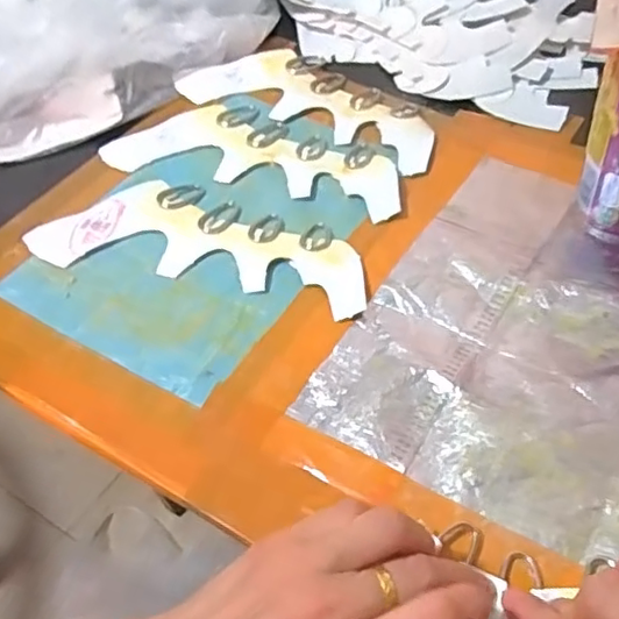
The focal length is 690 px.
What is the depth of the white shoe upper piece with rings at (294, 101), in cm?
51.8
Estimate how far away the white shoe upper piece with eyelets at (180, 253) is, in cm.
44.1
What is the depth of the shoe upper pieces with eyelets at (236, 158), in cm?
49.1
